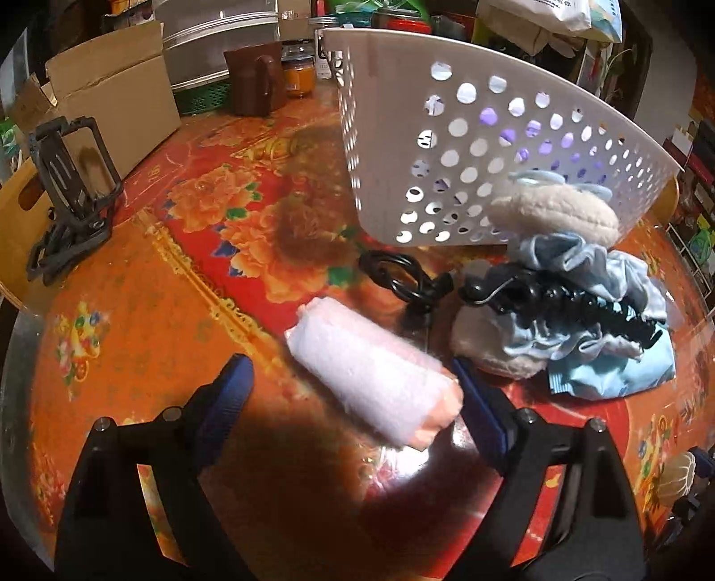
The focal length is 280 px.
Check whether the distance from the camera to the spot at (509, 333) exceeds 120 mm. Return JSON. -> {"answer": false}
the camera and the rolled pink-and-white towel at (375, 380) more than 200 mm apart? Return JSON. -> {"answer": false}
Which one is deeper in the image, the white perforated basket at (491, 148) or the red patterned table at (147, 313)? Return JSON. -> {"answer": "red patterned table"}
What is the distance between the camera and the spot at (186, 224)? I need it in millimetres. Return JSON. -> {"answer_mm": 188}
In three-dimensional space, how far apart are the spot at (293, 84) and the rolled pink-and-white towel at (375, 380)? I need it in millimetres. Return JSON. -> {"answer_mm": 447}
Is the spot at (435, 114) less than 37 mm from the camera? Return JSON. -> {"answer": false}
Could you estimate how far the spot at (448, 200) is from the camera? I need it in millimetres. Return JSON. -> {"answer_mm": 125}
